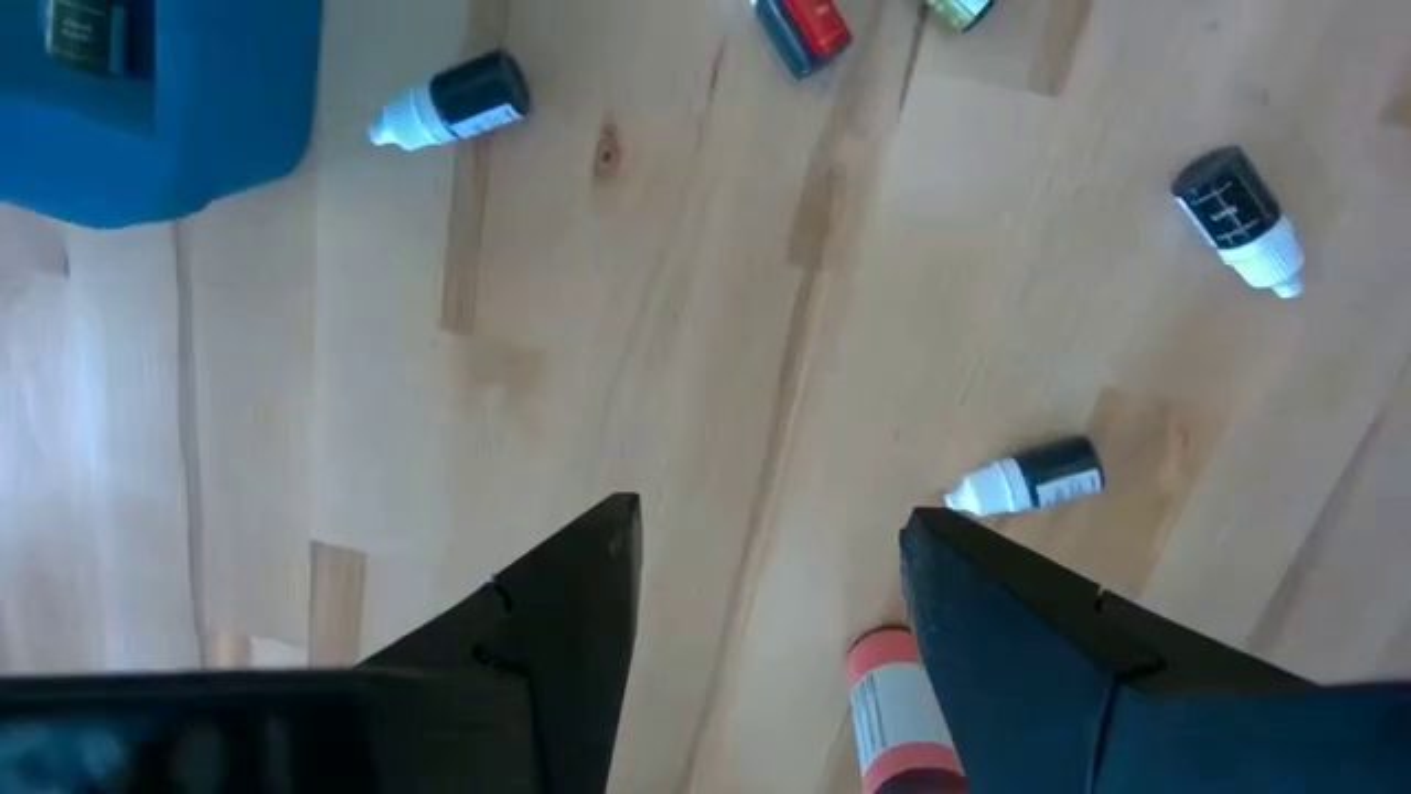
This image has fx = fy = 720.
### Estimate the tiny bottle at <1050, 475>'s real width, not how big it looks in the image. Give it in millimetres.
18 mm

### How long is the tiny bottle at <1050, 475> in actual size in millimetres?
48 mm

### distance camera the tiny bottle at <1050, 475>
Give it in millimetres.
225 mm

